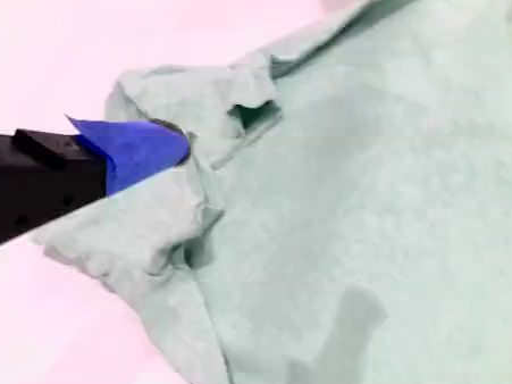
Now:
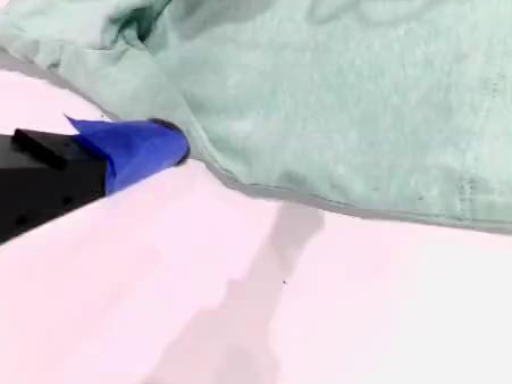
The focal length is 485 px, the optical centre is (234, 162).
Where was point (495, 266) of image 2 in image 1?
out of view
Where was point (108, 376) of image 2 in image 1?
out of view
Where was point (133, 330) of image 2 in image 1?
out of view
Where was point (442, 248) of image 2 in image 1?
out of view
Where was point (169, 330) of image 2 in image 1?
out of view
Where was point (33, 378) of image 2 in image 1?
out of view
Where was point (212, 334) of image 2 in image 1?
out of view
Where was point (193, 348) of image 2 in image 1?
out of view
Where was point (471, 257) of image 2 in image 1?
out of view
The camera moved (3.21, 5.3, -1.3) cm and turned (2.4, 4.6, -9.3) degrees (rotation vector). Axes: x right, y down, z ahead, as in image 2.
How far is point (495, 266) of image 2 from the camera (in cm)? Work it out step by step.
Same point in image 1: out of view, so can't triangulate
Depth by eye ≈ 12.8 cm
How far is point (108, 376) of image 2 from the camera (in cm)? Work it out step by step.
Same point in image 1: out of view, so can't triangulate
Depth by eye ≈ 16.8 cm
